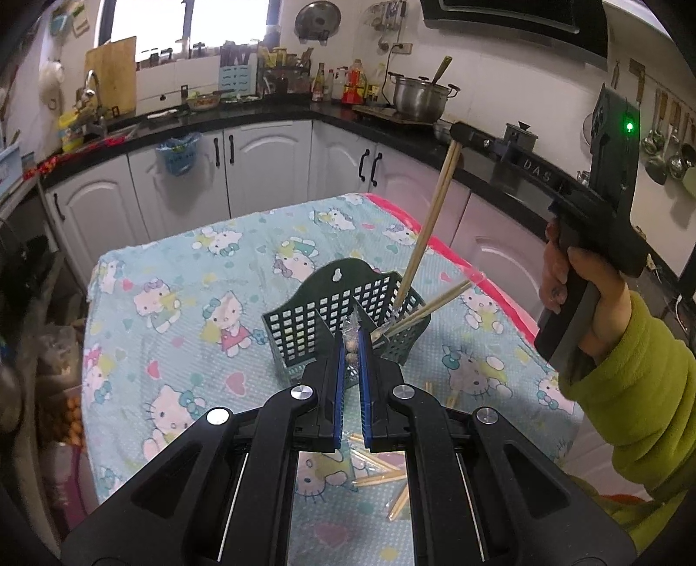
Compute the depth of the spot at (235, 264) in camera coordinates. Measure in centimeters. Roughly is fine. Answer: 48 cm
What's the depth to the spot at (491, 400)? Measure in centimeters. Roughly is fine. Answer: 33 cm
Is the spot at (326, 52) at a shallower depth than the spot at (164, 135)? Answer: no
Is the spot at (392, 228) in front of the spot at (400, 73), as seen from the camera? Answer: yes
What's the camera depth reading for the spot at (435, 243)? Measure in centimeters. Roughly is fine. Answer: 62 cm
